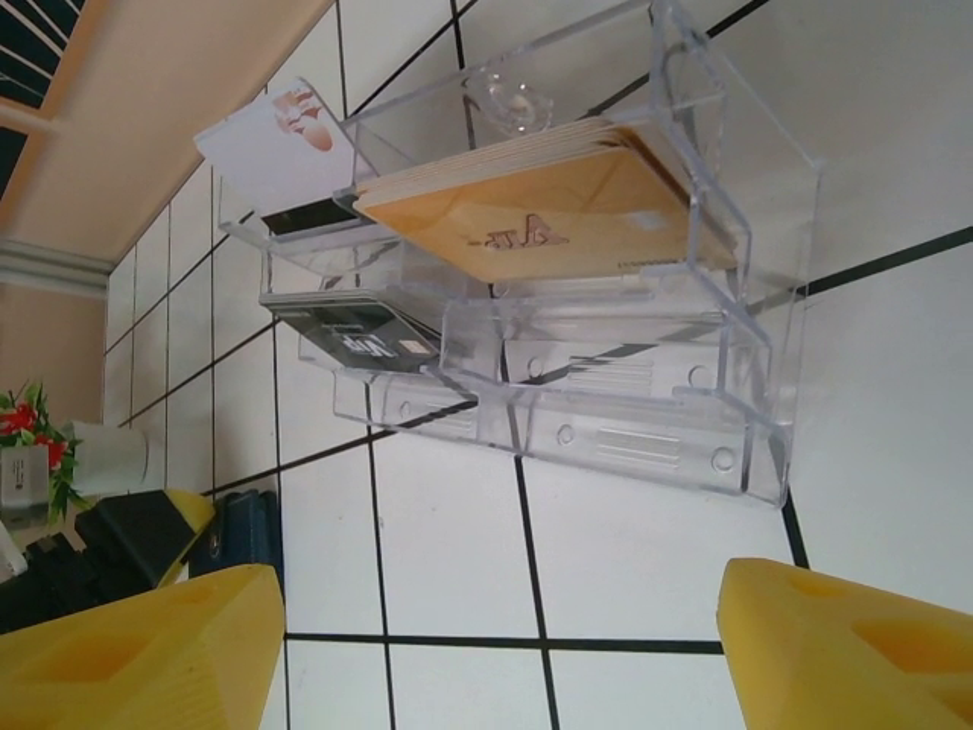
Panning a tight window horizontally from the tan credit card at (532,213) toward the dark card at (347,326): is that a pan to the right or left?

left

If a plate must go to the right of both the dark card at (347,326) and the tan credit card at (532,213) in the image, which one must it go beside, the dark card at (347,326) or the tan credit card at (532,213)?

the tan credit card

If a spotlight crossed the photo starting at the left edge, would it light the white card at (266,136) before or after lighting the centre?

before

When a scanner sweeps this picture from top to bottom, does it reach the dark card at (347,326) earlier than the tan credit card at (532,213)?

no

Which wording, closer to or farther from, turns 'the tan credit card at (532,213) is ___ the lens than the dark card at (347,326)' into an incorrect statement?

farther from

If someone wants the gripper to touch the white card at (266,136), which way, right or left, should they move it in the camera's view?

left

